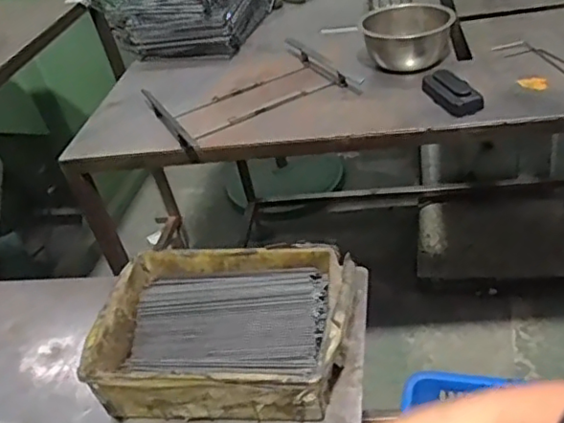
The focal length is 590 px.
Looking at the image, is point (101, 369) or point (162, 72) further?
point (162, 72)

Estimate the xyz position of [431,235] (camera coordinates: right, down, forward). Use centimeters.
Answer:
(43.2, 7.1, 167.8)

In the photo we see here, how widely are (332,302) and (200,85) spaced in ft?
1.80

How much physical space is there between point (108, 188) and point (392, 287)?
3.081 feet

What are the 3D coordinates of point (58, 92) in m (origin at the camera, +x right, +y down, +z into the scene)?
(-0.680, -0.367, 1.880)

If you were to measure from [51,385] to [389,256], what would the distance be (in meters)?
1.19

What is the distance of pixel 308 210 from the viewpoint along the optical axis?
181.8 cm

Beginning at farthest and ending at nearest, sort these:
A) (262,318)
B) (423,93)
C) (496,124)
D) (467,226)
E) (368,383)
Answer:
(467,226) → (368,383) → (423,93) → (496,124) → (262,318)

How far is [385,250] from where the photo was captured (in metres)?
1.78

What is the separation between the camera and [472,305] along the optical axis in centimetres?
152.7

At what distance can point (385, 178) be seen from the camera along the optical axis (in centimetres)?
199.4

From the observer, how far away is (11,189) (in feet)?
7.01

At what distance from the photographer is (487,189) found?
5.666 feet

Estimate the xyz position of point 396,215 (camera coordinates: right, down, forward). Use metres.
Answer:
(0.382, 0.015, 1.937)

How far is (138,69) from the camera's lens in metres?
1.10

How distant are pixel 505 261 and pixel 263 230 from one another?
0.74 meters

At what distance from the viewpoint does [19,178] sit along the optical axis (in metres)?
2.11

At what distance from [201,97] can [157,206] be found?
1.05m

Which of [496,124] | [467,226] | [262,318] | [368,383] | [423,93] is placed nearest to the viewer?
[262,318]

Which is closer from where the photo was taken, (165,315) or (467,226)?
(165,315)

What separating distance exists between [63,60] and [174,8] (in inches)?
37.40

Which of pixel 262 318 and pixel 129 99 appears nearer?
pixel 262 318

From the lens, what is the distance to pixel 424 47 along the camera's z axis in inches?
34.36
